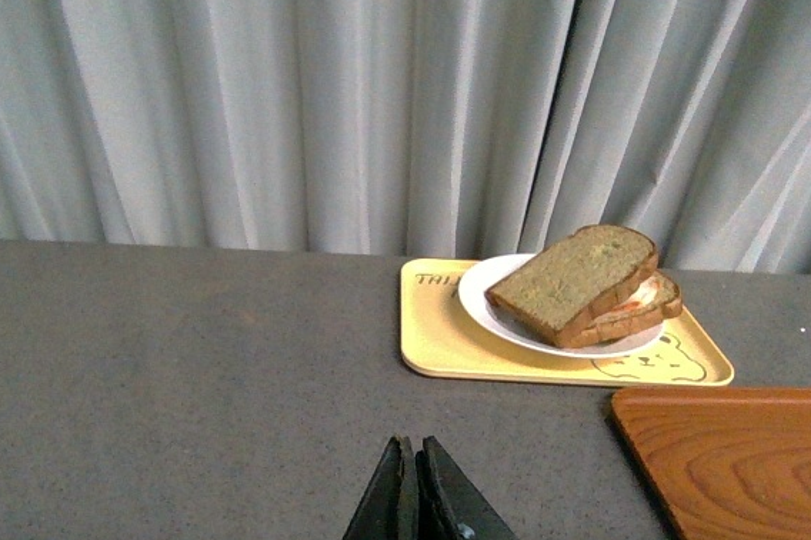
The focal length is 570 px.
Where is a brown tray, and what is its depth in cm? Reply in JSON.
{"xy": [726, 456], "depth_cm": 43.3}
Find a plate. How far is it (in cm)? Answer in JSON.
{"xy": [489, 270], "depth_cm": 64.7}
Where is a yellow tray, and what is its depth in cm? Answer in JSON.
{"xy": [443, 345], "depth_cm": 56.3}
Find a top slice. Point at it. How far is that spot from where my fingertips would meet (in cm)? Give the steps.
Where the fingertips would meet: pixel (409, 455), depth ~ 10.2 cm
Top slice: pixel (583, 276), depth ~ 54.1 cm
Forward = object depth - fingertip depth = 54.1 - 10.2 = 43.9 cm
Right of the fingertips ~ 20.4 cm
Down from the fingertips ~ -7.8 cm
Total distance = sqrt(forward**2 + right**2 + down**2) = sqrt(43.9**2 + 20.4**2 + (-7.8)**2) = 49.0 cm
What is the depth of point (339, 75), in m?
0.621
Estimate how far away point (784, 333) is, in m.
0.605
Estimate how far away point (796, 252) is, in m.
0.731
